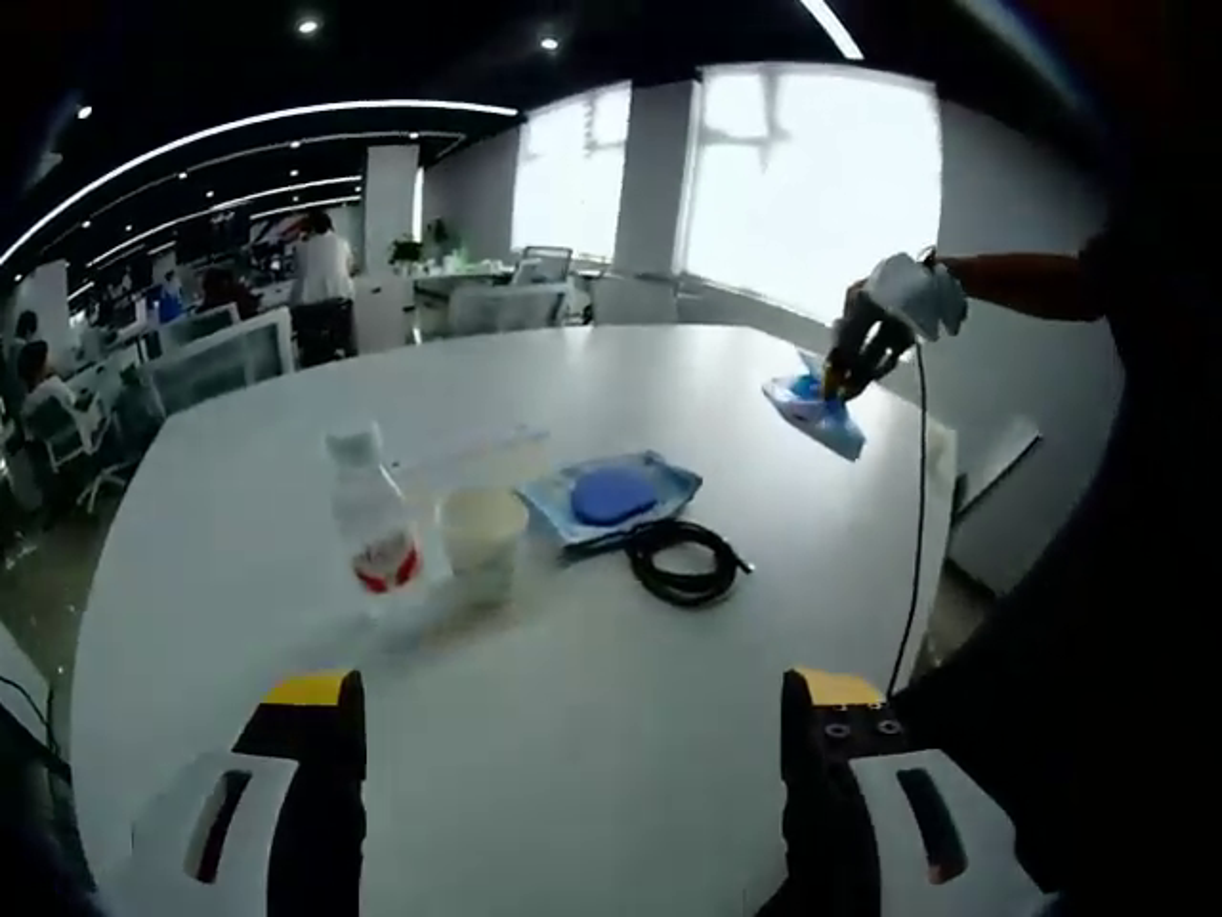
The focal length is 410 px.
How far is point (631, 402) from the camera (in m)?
0.667
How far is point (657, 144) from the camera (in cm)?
214.2
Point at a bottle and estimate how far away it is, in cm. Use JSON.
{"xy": [371, 511], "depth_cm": 22.4}
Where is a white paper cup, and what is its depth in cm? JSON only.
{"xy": [482, 520], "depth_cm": 32.0}
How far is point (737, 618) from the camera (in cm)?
33.1
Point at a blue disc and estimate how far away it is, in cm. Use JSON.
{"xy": [608, 495], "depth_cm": 44.1}
